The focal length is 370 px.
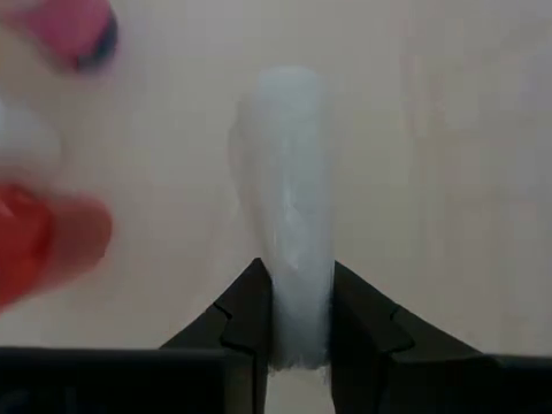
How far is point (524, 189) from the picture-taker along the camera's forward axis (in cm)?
20.0

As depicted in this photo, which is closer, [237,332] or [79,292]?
[237,332]

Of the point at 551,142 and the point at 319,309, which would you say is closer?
the point at 319,309

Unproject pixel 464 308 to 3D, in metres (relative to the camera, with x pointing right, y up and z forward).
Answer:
(0.095, -0.052, 0.195)

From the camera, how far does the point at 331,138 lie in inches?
7.21

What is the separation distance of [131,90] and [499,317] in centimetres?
21.4

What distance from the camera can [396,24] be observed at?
7.40 inches

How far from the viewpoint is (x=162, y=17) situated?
0.550ft

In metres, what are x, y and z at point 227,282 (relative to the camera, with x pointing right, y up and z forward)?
(-0.023, -0.035, 0.173)

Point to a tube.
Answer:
(285, 230)

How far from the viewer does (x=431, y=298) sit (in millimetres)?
192

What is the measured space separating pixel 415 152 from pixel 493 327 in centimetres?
9.9

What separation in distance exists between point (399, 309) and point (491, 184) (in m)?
0.153

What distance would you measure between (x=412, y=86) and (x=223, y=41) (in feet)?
0.311

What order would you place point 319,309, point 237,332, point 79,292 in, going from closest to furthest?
1. point 237,332
2. point 319,309
3. point 79,292

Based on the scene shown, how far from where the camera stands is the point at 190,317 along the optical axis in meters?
0.170

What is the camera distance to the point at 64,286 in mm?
159

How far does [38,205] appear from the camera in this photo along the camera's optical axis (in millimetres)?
102
